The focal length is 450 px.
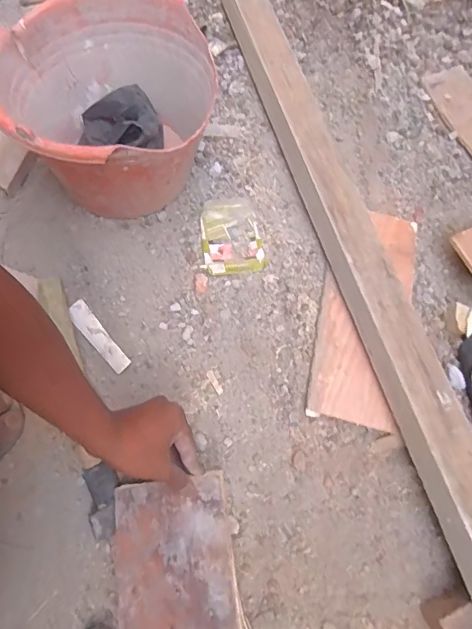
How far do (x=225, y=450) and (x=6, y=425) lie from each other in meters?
0.269

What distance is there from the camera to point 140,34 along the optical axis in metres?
0.556

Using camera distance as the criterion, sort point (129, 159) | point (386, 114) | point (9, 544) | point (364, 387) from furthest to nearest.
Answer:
point (386, 114), point (364, 387), point (9, 544), point (129, 159)

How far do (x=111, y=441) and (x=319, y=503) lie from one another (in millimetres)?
276

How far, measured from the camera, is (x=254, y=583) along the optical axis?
55.2 centimetres

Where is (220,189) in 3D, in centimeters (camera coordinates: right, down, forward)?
(-2.7, -19.2, 66.2)

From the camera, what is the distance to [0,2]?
70.1 cm

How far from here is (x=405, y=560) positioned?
22.97 inches

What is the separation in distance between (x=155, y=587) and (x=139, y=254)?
38.9cm

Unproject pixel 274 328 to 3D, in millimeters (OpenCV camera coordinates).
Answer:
(44, 13, 619)

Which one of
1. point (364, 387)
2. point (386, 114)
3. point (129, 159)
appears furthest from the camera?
point (386, 114)

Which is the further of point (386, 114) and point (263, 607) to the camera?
point (386, 114)

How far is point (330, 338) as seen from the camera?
0.622 meters

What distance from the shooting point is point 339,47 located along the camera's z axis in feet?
2.537

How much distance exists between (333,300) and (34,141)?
0.425 meters

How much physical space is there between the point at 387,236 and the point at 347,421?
0.257 meters

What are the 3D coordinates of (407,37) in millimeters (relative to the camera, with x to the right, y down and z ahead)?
(293, -491, 798)

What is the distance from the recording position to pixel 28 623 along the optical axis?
0.501m

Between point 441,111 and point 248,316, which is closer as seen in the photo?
point 248,316

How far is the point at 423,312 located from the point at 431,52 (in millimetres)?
478

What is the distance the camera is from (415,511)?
1.961 feet

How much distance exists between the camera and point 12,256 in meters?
0.603

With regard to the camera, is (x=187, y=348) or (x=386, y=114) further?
(x=386, y=114)
